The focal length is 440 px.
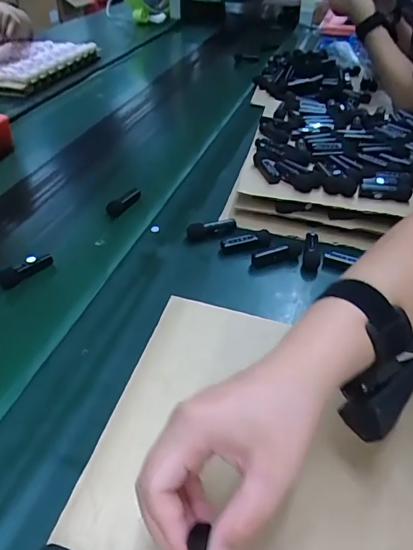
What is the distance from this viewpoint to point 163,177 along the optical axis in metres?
1.573

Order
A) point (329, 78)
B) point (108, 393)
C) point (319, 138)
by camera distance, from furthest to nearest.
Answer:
point (329, 78), point (319, 138), point (108, 393)

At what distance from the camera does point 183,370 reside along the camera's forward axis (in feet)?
1.339

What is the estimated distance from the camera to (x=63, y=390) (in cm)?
38.1

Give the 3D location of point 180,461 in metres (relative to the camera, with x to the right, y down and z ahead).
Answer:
(-0.014, 0.096, 0.228)

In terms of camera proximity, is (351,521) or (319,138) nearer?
(351,521)

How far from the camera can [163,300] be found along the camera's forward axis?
45.9 centimetres

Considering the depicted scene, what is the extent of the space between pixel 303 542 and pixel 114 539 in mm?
128

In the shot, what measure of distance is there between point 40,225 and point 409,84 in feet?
2.593

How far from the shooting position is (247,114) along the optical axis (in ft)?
2.894

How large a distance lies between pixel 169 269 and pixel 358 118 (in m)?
0.424

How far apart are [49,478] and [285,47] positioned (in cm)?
135.8

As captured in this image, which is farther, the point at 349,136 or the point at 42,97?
the point at 42,97

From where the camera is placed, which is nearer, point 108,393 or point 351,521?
point 351,521

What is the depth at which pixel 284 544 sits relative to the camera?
0.968ft

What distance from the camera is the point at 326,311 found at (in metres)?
0.290

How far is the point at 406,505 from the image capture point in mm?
320

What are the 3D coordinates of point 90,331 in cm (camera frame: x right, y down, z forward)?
(-11.5, 5.6, 44.0)

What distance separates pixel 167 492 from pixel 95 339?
23.0 centimetres

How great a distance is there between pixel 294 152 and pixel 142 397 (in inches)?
16.08

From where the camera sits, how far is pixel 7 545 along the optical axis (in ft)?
0.946

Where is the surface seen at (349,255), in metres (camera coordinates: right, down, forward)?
(0.170, -0.023, 0.528)

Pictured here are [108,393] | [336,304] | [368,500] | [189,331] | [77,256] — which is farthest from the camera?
[77,256]
